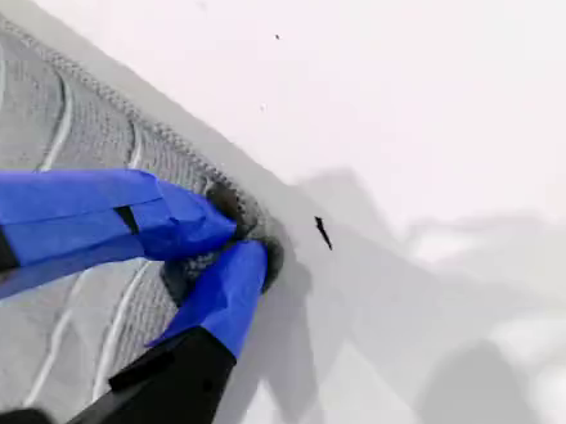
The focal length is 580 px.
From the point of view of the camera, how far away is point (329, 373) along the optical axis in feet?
0.512

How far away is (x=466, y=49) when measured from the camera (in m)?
0.125

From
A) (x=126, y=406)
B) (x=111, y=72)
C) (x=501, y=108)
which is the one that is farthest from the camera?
(x=111, y=72)

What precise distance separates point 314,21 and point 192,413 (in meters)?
0.092

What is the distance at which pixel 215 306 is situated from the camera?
0.393 feet

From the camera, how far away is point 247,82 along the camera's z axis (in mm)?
147

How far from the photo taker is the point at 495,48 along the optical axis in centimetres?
12.3

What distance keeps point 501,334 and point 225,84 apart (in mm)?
91

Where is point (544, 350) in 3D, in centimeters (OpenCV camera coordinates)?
(5.9, 3.1, 13.2)

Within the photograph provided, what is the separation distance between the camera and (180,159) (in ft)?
0.510

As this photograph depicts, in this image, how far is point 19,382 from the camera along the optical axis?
0.193 meters

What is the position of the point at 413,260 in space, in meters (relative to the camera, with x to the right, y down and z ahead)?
(0.032, 0.012, 0.140)

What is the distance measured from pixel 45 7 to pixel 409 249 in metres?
0.129

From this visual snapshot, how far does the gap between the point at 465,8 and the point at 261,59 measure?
0.050m

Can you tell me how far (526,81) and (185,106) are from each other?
3.42 inches

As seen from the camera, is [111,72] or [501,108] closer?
[501,108]

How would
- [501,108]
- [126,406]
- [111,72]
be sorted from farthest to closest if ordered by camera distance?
[111,72] → [501,108] → [126,406]

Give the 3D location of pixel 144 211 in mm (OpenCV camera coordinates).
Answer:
(-27, 0, 113)

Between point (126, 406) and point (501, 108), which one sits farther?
point (501, 108)

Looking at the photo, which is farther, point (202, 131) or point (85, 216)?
point (202, 131)

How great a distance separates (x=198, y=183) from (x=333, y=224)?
1.46 inches

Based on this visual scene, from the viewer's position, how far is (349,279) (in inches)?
5.84

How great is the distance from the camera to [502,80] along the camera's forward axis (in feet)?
0.402
